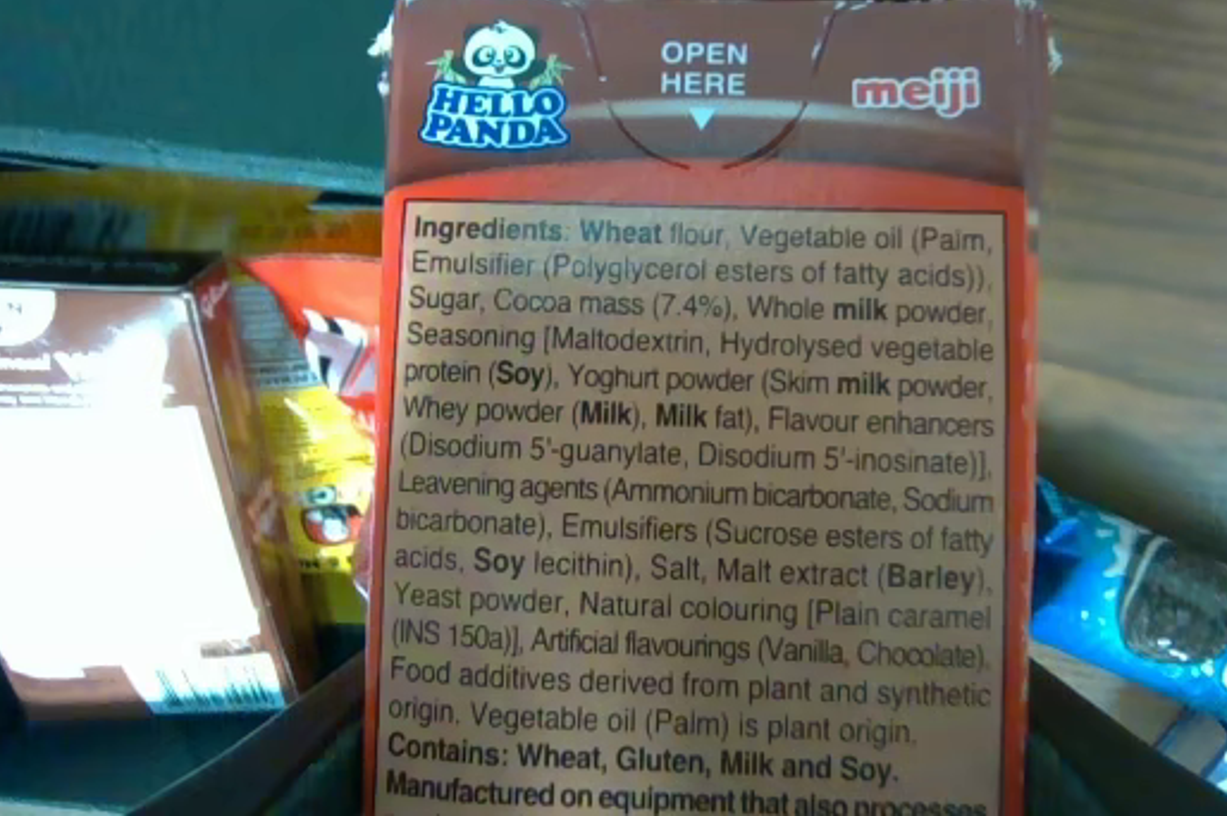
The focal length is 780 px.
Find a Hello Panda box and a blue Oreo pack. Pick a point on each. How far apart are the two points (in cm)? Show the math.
Hello Panda box: at (698, 612), depth ≈ 6.3 cm
Blue Oreo pack: at (1154, 612), depth ≈ 21.0 cm
Gap in the image plane ≈ 13.7 cm
Depth gap = 21.0 − 6.3 = 14.7 cm
Total distance = √(gap in the image plane² + depth gap²) = √(13.7² + 14.7²) = 20.1 cm
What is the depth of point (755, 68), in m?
0.07
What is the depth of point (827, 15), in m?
0.07
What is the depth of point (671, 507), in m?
0.06
